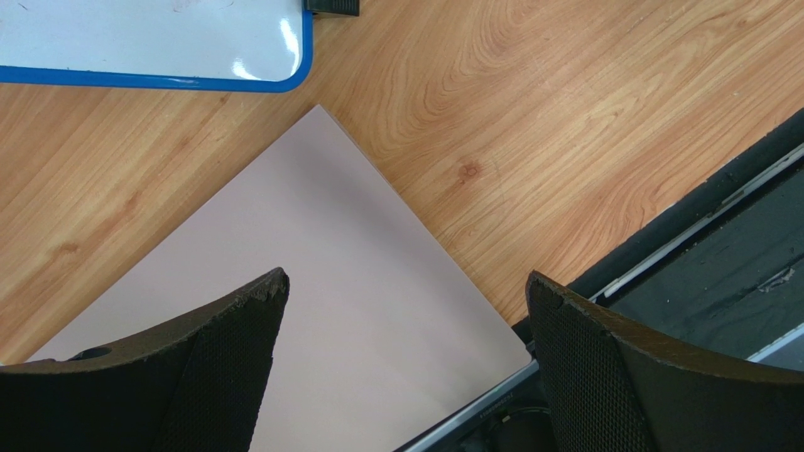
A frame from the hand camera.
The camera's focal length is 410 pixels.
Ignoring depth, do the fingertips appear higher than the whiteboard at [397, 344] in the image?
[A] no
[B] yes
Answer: [B]
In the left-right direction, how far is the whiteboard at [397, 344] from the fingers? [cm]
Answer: left 0.7 cm
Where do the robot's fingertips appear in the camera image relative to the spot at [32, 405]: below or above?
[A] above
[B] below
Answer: [A]
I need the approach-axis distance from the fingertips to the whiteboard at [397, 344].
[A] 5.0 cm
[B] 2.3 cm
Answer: [A]
